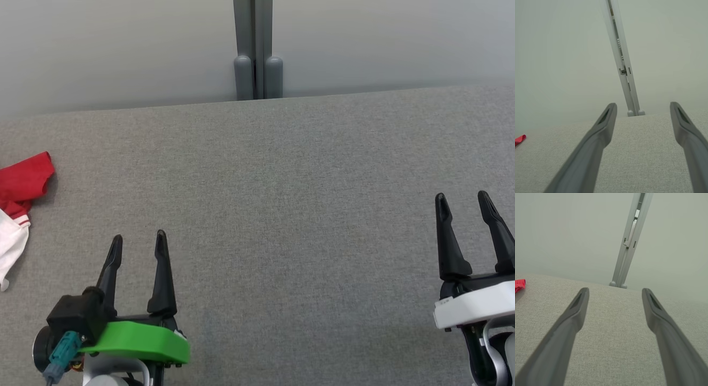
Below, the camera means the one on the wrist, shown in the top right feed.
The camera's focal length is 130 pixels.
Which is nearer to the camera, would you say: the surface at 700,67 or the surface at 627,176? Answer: surface at 627,176
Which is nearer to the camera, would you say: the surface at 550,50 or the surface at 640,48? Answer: surface at 640,48
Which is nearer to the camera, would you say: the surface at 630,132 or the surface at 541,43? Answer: surface at 630,132
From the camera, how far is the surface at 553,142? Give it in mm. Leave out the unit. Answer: 472
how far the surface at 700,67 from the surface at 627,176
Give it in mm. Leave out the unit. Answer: 624
